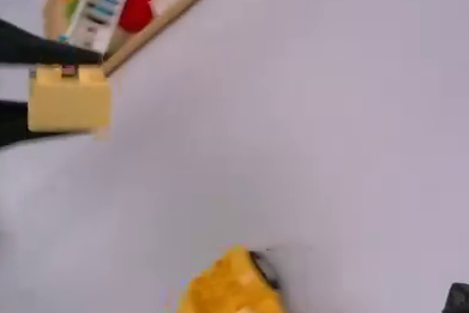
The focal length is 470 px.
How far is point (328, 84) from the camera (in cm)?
34.3
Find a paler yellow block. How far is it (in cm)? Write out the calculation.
Location: (71, 98)
Opposite edges: (29, 98), (110, 98)
Apparent size = 110 - 29 = 81 px
True size ≈ 3.1 cm
Depth = focal length * true size / apparent size = 470 * 3.1 / 81 = 18.0 cm
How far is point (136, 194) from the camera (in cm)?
40.2
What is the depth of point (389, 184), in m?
0.280
